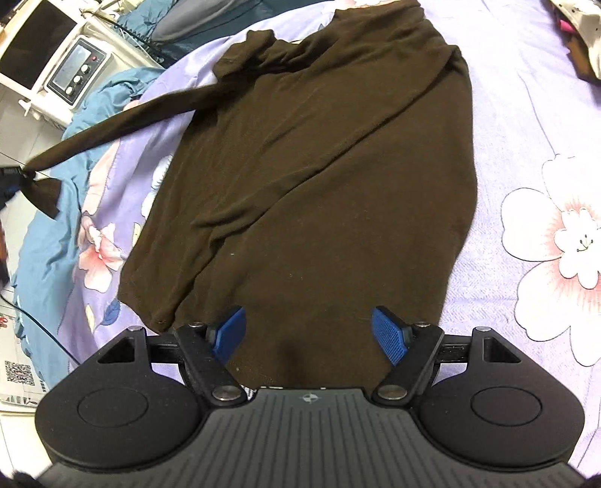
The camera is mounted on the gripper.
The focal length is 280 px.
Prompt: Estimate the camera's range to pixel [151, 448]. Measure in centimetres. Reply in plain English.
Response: Pixel [151, 448] lies at roughly 3.5 centimetres from the camera.

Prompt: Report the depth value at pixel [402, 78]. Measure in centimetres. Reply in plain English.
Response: The range from the camera to pixel [402, 78] is 24.5 centimetres.

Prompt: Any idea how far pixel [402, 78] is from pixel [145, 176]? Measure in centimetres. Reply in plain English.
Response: Pixel [145, 176] lies at a distance from pixel [402, 78] of about 40.6 centimetres.

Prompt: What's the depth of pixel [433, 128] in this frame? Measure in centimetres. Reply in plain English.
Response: Seen from the camera, pixel [433, 128] lies at a depth of 21.8 centimetres.

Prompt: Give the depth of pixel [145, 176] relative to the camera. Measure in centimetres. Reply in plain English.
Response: In camera coordinates, pixel [145, 176] has a depth of 40.6 centimetres.

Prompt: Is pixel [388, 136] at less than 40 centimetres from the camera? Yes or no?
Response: Yes

